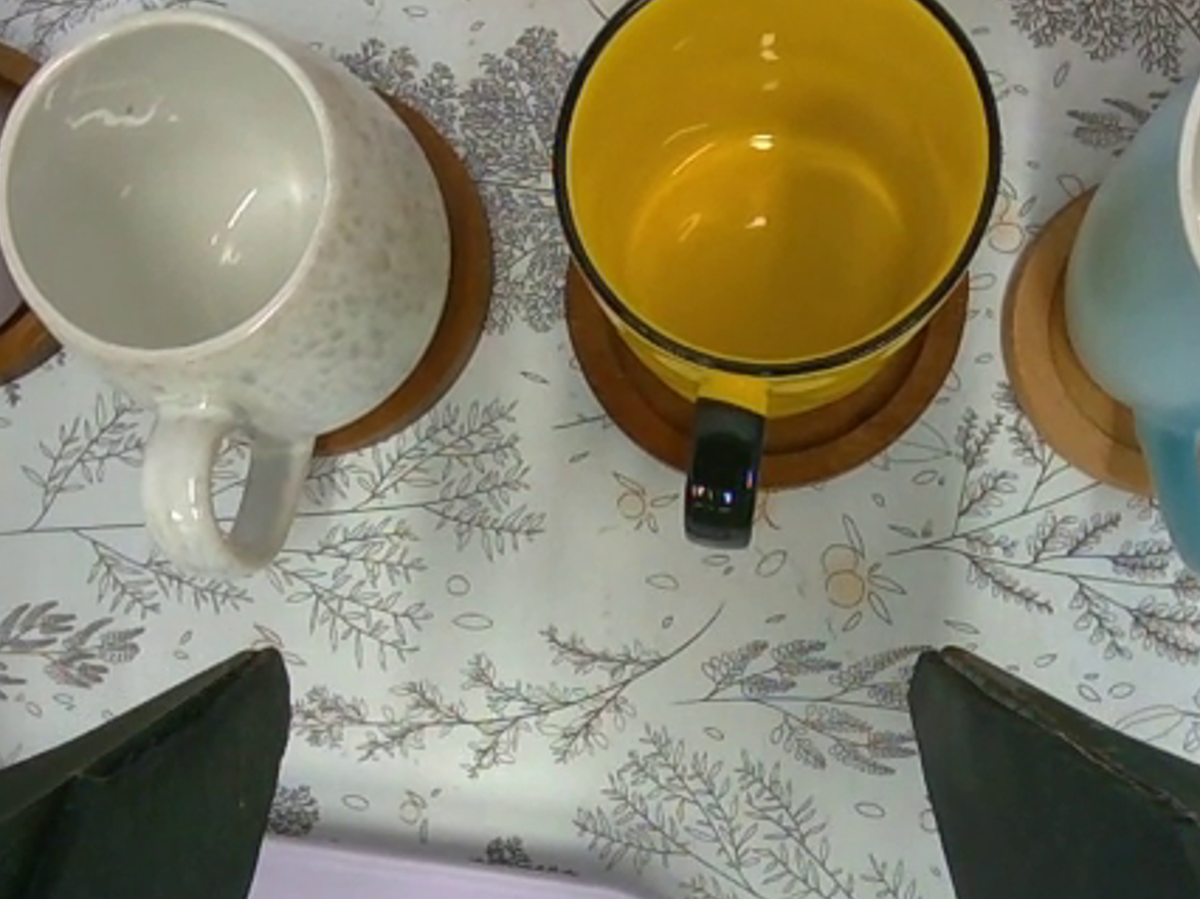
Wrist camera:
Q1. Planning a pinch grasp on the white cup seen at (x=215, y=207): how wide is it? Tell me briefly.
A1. Around 9.2 cm across.

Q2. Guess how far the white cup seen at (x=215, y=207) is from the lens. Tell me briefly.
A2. 30.2 cm or so.

